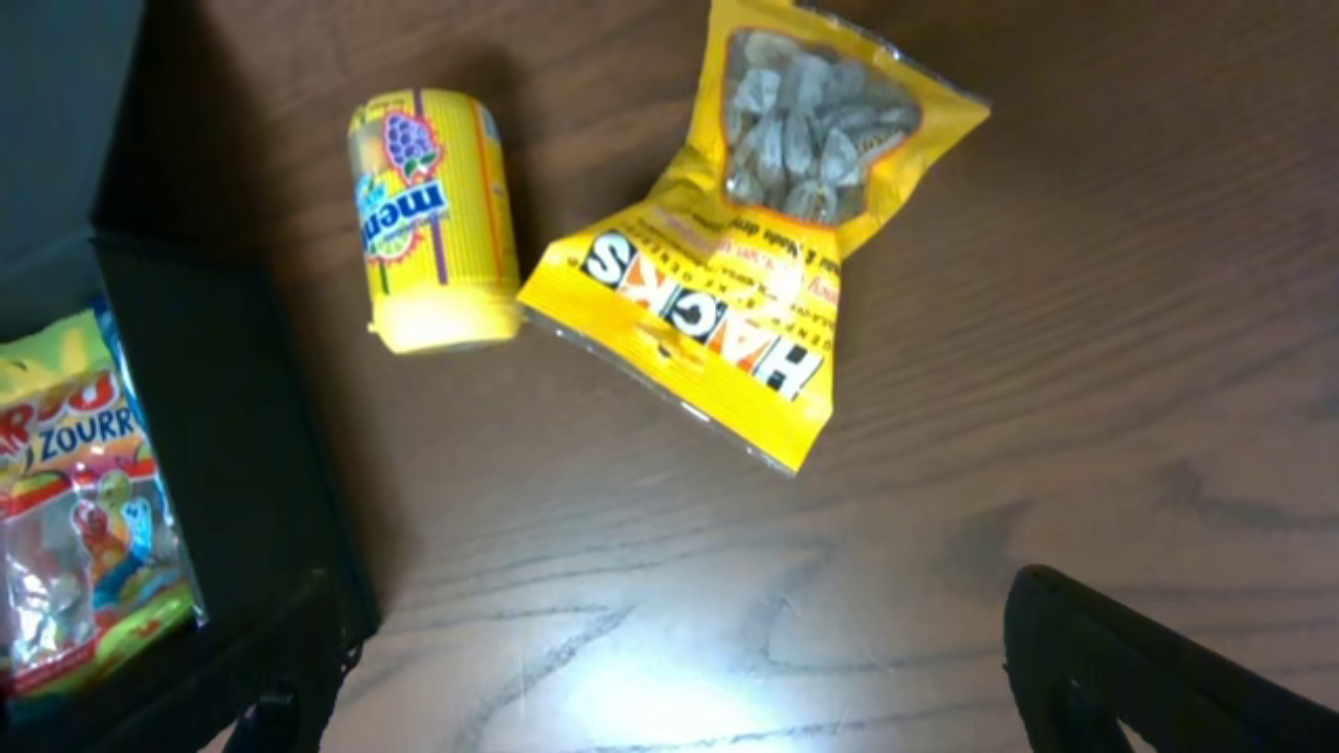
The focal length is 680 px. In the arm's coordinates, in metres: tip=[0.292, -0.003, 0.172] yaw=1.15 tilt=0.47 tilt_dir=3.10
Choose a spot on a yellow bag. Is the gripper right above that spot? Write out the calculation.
Yellow bag: pixel (764, 231)
Spot straight below the gripper: (749, 461)
Error right in the image ≈ 0.009 m
Error up in the image ≈ 0.081 m
Image right, in the arm's axes = (cos(yaw), sin(yaw)) = (cos(1.15), sin(1.15)) = (0.408, 0.913)
Image up, in the arm's axes = (-sin(yaw), cos(yaw)) = (-0.913, 0.408)
Move = error right × image right + error up × image up = 0.009 × (0.408, 0.913) + 0.081 × (-0.913, 0.408) = (-0.070, 0.041) m
New position = tip + move = (0.292, -0.003) + (-0.070, 0.041) = (0.222, 0.038) m
Distance to move = √((-0.070)² + 0.041²) = 0.081 m
Lined up (within 0.02 m)? 0.081 ≥ 0.02, so no
